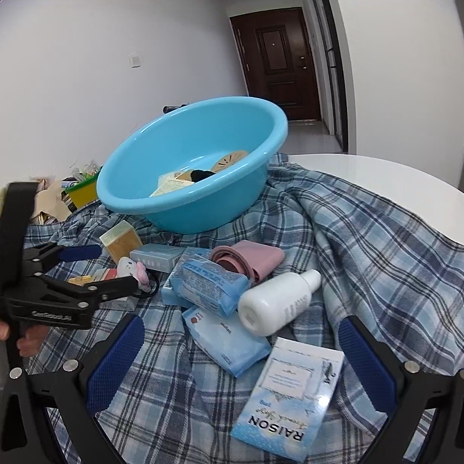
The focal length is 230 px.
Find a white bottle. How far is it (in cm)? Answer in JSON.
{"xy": [266, 307], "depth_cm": 16.7}
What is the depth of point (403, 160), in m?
1.257
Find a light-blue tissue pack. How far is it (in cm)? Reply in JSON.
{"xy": [281, 417], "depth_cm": 12.5}
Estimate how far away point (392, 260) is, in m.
0.217
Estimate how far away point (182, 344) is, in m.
0.199
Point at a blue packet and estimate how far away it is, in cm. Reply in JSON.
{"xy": [225, 339], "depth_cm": 18.9}
